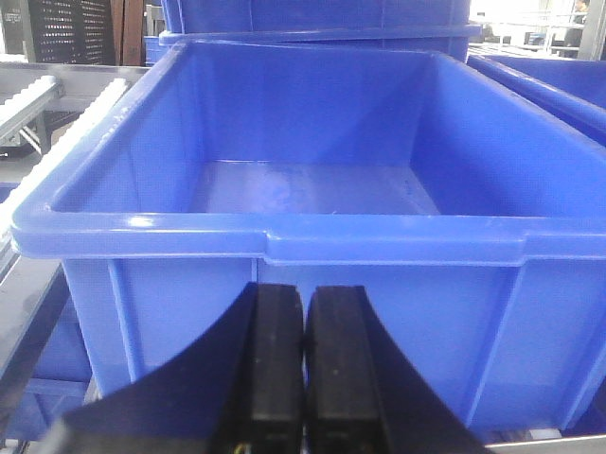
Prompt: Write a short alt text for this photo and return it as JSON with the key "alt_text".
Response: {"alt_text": "An empty blue plastic bin seen from a gripper camera, with more blue plastic behind it and blurry dark gripper fingers at the bottom edge."}

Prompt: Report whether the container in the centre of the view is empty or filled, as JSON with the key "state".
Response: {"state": "empty"}

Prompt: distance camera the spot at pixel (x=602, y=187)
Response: I'd say 30.1 cm.

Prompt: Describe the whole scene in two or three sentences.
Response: A rectangular blue plastic bin with an open top and nothing inside fills most of the view, with more blue plastic behind it and to the right. Grey metallic surfaces and a pale roller-like strip run along the left side. Two dark, out-of-focus gripper fingers reach up from the bottom edge in front of the bin.

